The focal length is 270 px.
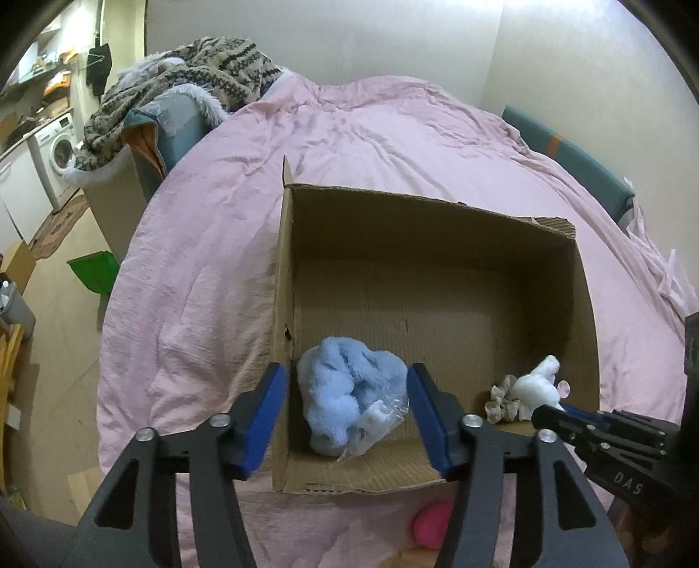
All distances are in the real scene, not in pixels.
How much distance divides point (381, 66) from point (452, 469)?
1741 millimetres

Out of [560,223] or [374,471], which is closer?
[374,471]

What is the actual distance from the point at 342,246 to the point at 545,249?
0.21 m

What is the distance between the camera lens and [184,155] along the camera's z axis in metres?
0.36

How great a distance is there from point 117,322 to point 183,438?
0.830 ft

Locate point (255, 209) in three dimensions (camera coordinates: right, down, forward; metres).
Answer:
(-0.135, -0.131, 0.372)

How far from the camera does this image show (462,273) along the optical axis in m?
0.28

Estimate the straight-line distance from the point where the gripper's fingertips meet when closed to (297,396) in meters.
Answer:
0.10

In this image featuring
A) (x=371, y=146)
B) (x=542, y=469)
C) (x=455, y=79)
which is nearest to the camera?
(x=542, y=469)

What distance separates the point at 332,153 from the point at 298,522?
0.67m

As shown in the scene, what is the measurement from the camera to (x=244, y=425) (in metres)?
0.07

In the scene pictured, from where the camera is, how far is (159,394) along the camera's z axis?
0.677ft

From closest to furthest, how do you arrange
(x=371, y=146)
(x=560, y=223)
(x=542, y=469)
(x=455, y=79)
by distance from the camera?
1. (x=542, y=469)
2. (x=560, y=223)
3. (x=371, y=146)
4. (x=455, y=79)

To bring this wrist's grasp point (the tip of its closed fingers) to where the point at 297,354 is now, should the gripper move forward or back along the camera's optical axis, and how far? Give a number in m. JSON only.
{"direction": "forward", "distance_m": 0.099}

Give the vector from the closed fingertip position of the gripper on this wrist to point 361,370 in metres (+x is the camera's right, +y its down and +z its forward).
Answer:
(0.012, 0.018, 0.056)

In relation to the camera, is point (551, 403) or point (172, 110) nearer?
point (551, 403)

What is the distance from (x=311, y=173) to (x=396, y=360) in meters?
0.41

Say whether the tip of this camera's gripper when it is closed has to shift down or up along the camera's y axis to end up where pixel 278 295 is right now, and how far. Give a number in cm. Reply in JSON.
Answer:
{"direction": "up", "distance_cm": 3.6}

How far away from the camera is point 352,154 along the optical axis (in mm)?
611

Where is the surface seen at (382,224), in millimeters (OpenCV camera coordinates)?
(28, -56, 201)

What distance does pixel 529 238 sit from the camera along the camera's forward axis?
8.16 inches

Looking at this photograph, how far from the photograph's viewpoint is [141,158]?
11.84 inches

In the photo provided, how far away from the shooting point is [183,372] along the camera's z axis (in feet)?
0.73

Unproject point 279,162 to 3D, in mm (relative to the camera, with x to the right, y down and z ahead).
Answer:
(-129, -261, 465)

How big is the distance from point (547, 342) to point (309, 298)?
0.869 feet

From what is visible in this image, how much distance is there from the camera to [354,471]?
0.14 metres

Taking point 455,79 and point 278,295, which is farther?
point 455,79
